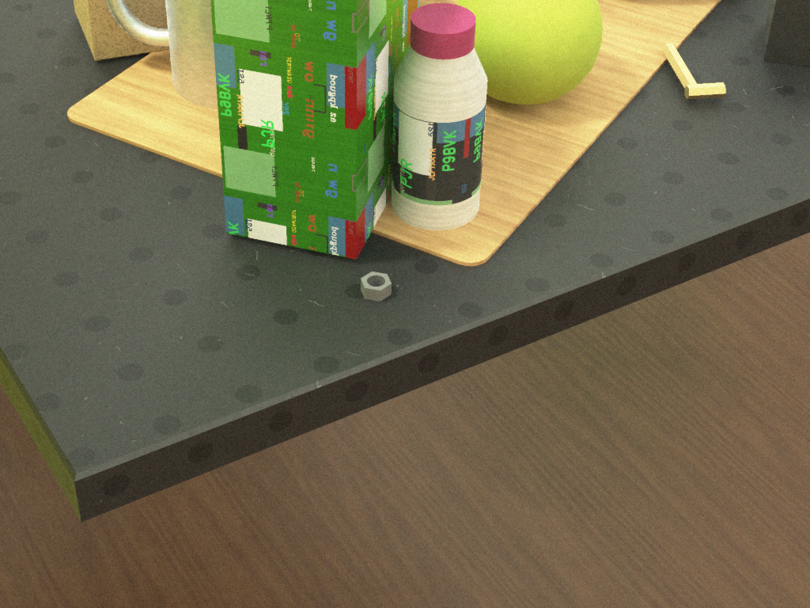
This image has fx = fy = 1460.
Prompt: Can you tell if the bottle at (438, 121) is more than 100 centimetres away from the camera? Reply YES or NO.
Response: NO

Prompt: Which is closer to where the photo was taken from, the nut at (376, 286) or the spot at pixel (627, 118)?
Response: The nut at (376, 286)

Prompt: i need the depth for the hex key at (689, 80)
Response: 82.3 centimetres

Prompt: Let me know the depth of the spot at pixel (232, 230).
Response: 70.9 centimetres

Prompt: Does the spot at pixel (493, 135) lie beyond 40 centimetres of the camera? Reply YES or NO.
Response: YES

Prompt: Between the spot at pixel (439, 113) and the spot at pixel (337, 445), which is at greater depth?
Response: The spot at pixel (337, 445)

